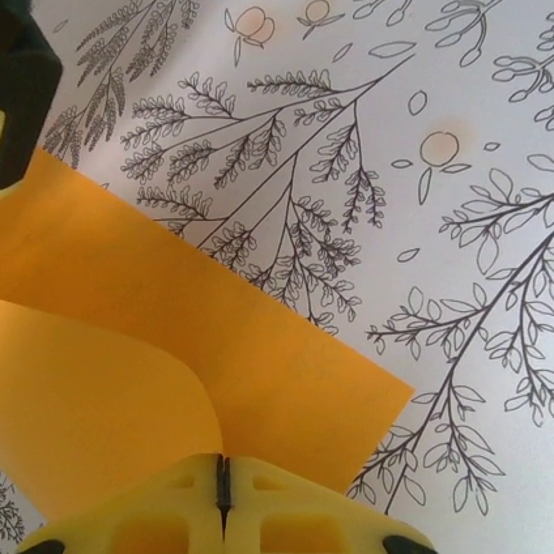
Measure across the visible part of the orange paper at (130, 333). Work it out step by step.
True span ~ 9.6 cm
Opposite edges: (27, 492), (188, 245)
Span in pixels = sqrt((188 - 27)**2 + (492 - 245)**2) = 295 px
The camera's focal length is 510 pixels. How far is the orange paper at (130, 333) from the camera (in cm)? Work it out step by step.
Depth = focal length * true span / span in pixels = 510 * 9.6 / 295 = 16.6 cm
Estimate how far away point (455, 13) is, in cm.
12.9
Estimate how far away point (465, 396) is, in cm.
12.0
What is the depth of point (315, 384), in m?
0.13
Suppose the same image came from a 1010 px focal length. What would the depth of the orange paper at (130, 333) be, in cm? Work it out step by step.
Depth = focal length * true span / span in pixels = 1010 * 9.6 / 295 = 32.9 cm
